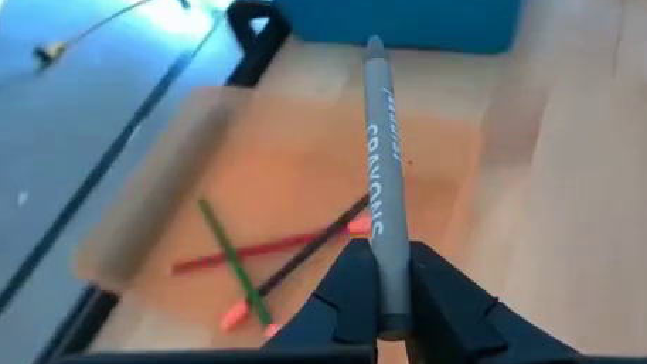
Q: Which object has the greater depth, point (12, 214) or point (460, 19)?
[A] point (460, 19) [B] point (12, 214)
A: B
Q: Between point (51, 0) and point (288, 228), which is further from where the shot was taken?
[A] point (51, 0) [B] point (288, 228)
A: A
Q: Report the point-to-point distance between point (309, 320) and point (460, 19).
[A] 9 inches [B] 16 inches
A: B
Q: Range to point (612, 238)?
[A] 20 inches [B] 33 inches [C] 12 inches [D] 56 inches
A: C
